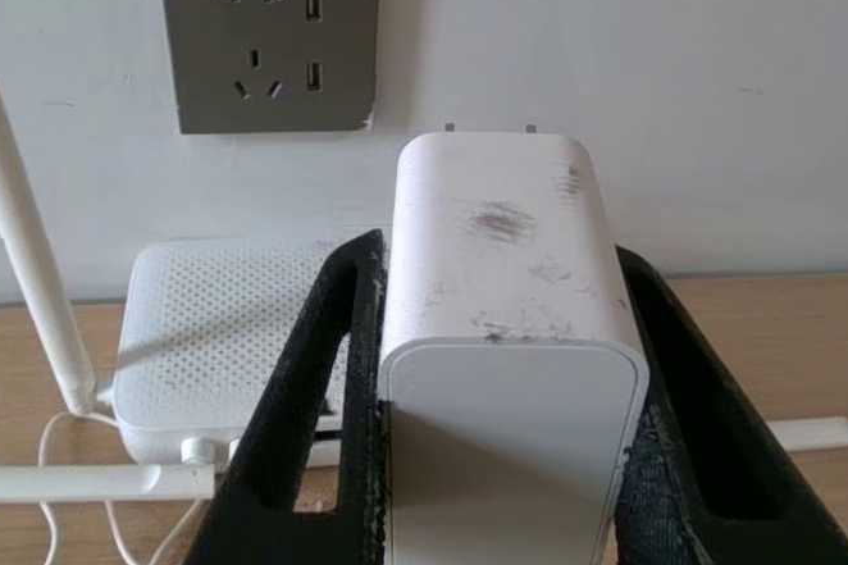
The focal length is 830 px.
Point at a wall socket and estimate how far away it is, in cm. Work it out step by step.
Location: (269, 30)
Opposite edges: (167, 31), (377, 31)
Span in the image = 377 - 167 = 210 px
Actual span ≈ 8.4 cm
Depth = focal length * actual span / span in the image = 830 * 8.4 / 210 = 33.2 cm
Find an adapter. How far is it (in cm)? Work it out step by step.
Location: (506, 365)
Opposite edges: (378, 393), (646, 393)
Span in the image = 646 - 378 = 268 px
Actual span ≈ 3.0 cm
Depth = focal length * actual span / span in the image = 830 * 3.0 / 268 = 9.3 cm
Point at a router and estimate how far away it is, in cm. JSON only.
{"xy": [210, 342], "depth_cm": 36.4}
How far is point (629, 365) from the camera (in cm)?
9.2
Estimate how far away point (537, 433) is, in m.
0.10
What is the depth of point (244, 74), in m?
0.35
